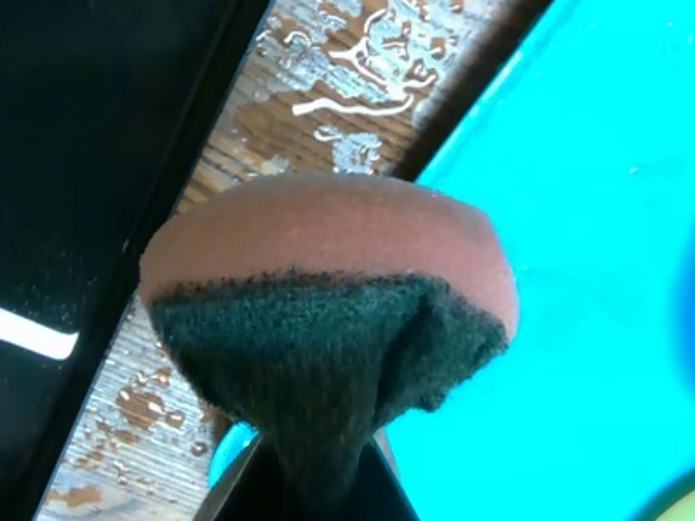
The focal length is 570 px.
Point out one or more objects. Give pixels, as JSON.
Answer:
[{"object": "sponge", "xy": [330, 307]}]

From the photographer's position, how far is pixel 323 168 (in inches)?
8.06

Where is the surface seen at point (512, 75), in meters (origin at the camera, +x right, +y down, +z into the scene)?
(0.058, -0.065, 0.199)

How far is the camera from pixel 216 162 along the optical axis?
0.197m

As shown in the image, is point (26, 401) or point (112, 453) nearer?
point (26, 401)

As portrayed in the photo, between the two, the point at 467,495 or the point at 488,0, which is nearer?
the point at 488,0

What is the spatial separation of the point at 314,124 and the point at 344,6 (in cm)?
4.0

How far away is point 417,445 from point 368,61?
0.169 metres

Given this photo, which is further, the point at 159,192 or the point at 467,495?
the point at 467,495

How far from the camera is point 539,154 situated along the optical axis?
215 mm

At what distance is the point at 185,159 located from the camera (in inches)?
7.40

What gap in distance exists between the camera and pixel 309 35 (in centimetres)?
18.5

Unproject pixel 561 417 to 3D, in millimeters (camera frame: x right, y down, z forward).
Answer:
(100, 73, 270)

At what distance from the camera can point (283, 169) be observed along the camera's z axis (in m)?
0.202

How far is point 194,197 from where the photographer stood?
0.655ft

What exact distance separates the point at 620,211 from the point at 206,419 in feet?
0.624

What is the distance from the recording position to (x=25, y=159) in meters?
0.180

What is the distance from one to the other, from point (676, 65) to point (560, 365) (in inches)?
5.10
